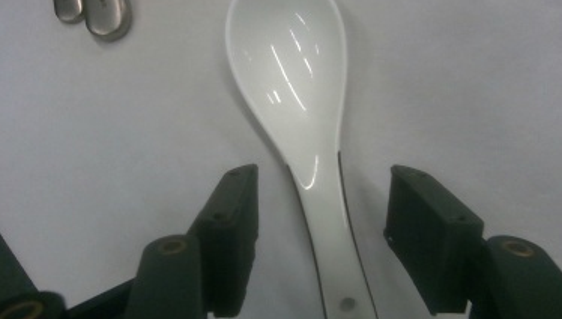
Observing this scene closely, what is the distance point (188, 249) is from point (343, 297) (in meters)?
0.071

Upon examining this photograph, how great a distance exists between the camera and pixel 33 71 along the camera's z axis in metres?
0.144

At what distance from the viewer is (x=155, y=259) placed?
62 millimetres

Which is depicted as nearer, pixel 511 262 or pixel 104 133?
pixel 511 262

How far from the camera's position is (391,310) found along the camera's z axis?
0.114 meters

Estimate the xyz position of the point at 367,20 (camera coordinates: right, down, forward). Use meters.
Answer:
(0.035, -0.056, 0.132)

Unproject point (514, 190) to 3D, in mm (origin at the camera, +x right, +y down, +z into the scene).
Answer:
(86, 11, 116)

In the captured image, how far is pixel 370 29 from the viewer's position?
13.2cm

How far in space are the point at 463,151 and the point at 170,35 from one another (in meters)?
0.127

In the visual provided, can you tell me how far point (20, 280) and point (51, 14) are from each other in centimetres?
11.2

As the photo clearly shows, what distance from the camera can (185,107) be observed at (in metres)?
0.134

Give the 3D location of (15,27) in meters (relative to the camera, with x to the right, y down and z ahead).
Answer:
(-0.116, -0.057, 0.148)

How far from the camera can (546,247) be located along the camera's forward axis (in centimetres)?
11.2

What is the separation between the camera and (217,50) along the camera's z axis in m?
0.137

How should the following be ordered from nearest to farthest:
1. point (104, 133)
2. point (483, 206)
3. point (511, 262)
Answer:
point (511, 262), point (483, 206), point (104, 133)

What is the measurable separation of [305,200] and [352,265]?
0.093ft

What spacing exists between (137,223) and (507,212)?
139mm

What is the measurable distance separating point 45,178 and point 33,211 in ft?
0.045

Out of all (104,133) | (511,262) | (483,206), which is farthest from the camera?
(104,133)

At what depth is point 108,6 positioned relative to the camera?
0.460 feet

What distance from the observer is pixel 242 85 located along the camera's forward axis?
0.126 m
